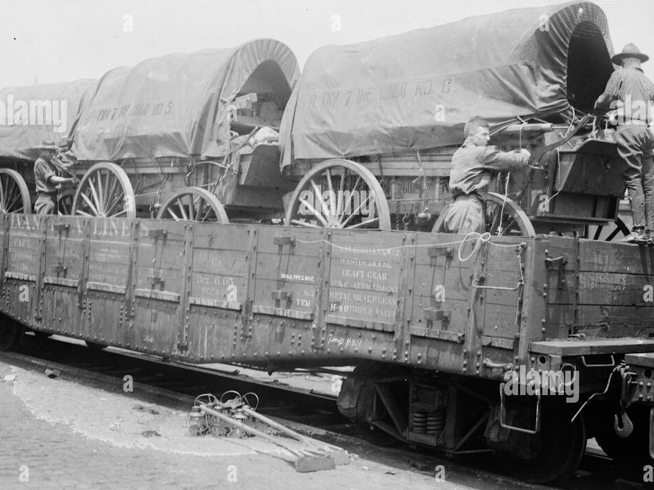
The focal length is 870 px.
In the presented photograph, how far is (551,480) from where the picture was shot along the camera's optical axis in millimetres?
7507

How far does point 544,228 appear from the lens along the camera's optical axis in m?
9.40

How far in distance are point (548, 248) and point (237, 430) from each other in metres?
3.50

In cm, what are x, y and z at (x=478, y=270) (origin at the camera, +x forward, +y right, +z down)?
(727, 126, 21)

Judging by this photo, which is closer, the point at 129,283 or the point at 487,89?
the point at 487,89

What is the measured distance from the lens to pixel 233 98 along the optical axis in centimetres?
1170

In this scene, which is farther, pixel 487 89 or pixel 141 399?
pixel 141 399

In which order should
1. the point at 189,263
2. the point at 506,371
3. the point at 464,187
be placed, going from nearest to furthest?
1. the point at 506,371
2. the point at 464,187
3. the point at 189,263

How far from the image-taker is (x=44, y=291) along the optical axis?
40.0 ft

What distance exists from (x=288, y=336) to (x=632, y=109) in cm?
402

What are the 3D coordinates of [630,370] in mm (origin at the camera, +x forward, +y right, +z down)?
(6585, 2295, 948)

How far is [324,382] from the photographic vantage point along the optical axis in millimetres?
12834

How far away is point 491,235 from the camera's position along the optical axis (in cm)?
725

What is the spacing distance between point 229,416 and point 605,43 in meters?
5.57

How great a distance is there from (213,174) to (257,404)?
3449 millimetres

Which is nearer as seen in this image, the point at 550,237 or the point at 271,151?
the point at 550,237

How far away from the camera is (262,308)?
908cm

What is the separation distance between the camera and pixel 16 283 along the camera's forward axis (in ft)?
41.7

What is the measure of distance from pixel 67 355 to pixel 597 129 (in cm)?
898

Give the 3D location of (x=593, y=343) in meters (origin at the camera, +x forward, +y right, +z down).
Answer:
(7.09, 2.17, 0.80)

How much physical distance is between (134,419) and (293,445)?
87.1 inches

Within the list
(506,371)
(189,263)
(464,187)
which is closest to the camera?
(506,371)

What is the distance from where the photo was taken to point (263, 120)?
12627mm
